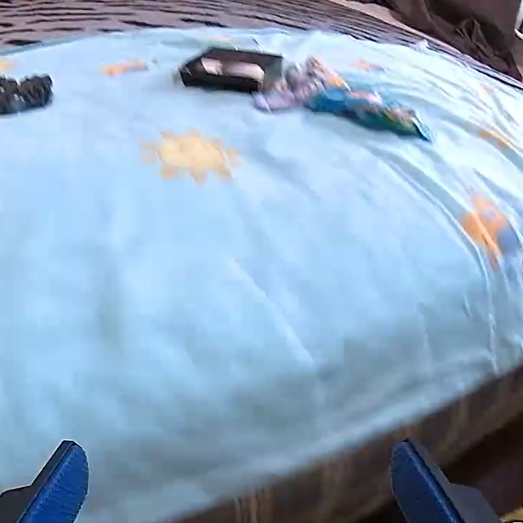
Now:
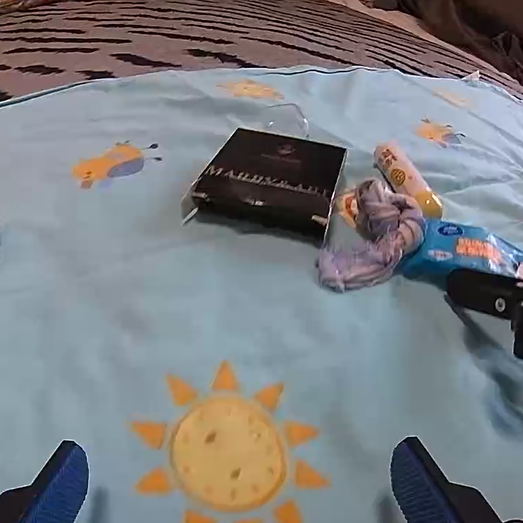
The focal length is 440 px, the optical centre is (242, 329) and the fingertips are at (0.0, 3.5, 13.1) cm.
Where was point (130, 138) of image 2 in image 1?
[138, 58]
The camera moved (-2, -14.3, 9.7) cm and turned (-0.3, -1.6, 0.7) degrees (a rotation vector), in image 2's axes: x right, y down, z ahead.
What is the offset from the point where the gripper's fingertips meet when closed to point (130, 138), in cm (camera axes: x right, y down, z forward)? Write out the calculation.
Match in image 1: (138, 58)
Lens distortion: too large to triangulate
Depth ≈ 28.5 cm
Right of the camera ≈ -8.0 cm
Down from the camera ≈ -13.6 cm
From the fingertips = (right, down, depth) - fingertips = (-8.0, -13.6, 28.5) - (0.0, 3.5, 13.1) = (-8.0, -17.1, 15.4) cm
If I closed now, would that point be between the fingertips? no
